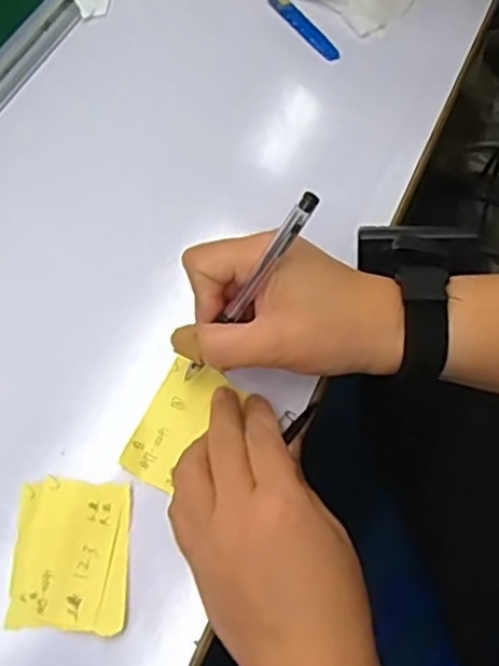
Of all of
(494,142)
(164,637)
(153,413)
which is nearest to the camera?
(164,637)

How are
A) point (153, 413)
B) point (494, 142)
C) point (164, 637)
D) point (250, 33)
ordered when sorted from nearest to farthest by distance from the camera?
point (164, 637), point (153, 413), point (250, 33), point (494, 142)

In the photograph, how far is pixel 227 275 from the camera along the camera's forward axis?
34.9 cm

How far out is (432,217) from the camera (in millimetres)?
795

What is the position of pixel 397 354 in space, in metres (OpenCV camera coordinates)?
(0.075, 0.010, 0.348)

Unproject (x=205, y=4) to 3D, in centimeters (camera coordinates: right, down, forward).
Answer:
(-3.6, -26.8, 53.4)

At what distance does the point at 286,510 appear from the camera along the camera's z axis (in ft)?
1.027

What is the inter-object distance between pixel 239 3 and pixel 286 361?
0.339m

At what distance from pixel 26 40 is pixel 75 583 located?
423mm

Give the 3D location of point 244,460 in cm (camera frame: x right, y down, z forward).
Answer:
(-0.3, 6.2, 33.5)

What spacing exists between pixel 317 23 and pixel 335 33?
20mm

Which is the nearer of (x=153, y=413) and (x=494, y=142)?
(x=153, y=413)

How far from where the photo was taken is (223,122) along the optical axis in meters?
0.548

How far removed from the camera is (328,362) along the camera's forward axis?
34.7cm

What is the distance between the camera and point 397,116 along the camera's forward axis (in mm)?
528

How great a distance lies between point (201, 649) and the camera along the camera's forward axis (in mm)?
338

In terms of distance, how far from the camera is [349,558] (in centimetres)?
32.7

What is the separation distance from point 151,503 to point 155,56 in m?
0.354

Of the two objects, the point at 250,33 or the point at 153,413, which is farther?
the point at 250,33

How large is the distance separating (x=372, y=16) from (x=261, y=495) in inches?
15.16

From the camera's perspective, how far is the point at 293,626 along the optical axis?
29.9 cm

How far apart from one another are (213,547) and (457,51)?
0.412 metres

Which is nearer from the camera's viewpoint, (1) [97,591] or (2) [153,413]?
(1) [97,591]
